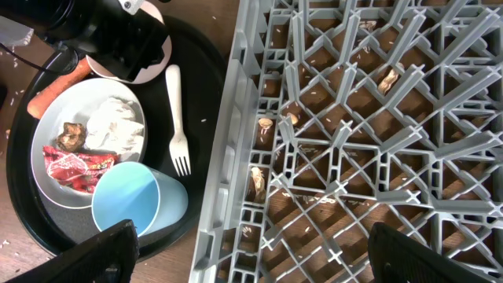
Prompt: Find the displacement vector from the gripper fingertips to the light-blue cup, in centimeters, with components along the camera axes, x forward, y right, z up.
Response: 21.5, -13.3, -3.2

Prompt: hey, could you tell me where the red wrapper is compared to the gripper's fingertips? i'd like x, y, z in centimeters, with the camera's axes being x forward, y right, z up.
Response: 25.9, -24.3, -0.4

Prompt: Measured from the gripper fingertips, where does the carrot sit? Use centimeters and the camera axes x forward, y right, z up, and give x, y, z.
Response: 28.5, -31.2, 9.4

